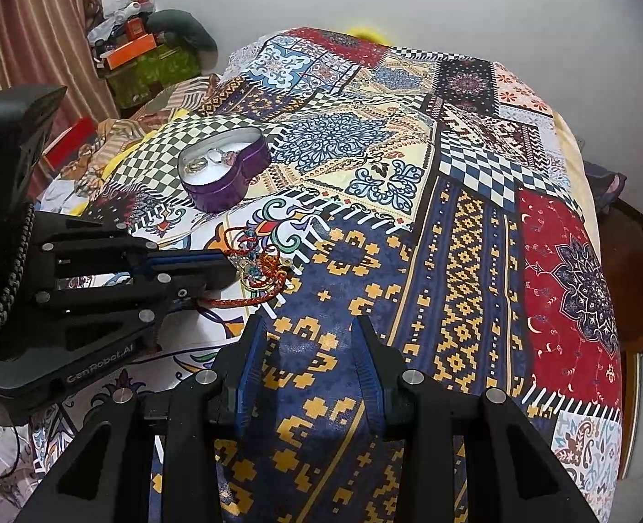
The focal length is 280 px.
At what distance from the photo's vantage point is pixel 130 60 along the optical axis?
0.95 meters

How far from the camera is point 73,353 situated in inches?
2.75

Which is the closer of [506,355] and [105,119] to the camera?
[506,355]

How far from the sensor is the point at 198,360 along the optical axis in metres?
0.12

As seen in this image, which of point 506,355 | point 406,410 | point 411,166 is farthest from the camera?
point 411,166

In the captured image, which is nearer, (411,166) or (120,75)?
(411,166)

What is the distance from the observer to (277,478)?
0.08m

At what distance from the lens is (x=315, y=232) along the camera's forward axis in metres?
0.19

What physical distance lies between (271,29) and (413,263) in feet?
5.18

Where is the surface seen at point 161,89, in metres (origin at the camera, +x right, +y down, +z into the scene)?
(-0.721, -0.788, 0.965)

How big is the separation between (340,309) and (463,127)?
344 mm

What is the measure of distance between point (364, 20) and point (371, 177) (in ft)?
4.30

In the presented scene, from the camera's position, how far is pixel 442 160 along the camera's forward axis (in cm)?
22.4

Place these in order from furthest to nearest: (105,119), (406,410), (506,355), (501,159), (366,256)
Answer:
1. (105,119)
2. (501,159)
3. (366,256)
4. (506,355)
5. (406,410)

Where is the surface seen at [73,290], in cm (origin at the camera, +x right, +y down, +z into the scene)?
(-10.4, 1.3, 8.5)

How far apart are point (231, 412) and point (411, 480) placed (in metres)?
0.05

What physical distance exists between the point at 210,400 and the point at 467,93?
2.190 ft

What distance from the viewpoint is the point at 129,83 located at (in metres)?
1.09

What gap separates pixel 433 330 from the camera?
0.438ft

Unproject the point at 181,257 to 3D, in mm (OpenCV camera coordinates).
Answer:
(-78, -2, 144)

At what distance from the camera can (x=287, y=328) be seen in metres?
0.14

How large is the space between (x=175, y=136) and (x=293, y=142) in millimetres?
184

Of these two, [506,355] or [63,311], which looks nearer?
[63,311]
